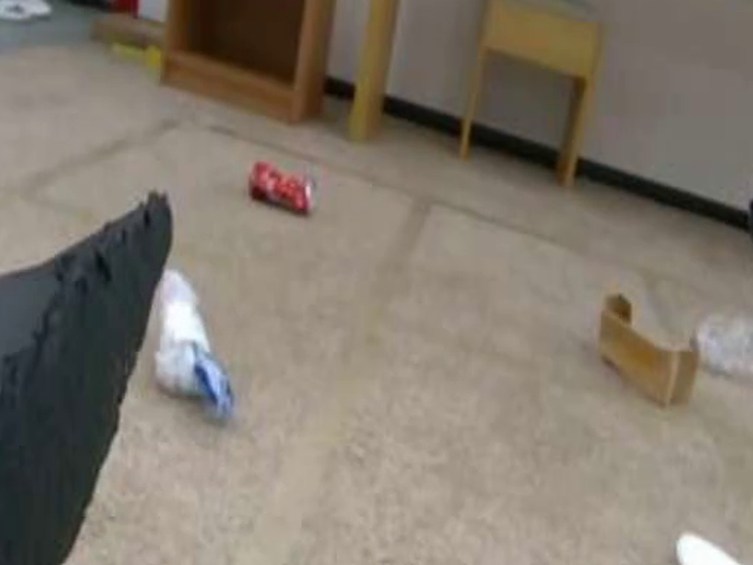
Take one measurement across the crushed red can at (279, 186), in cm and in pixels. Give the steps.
Real span ≈ 12.5 cm
Edge pixels: (250, 177), (313, 198)
Span in pixels = √((313 − 250)² + (198 − 177)²) = 66 px
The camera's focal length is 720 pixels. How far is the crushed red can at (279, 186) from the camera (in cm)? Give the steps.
Depth = focal length × real span / span in pixels = 720 × 12.5 / 66 = 136.4 cm
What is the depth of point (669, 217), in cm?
216.7
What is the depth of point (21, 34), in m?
2.066
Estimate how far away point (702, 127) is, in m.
2.293
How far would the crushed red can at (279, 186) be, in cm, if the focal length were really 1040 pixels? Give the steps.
Depth = focal length × real span / span in pixels = 1040 × 12.5 / 66 = 197.0 cm
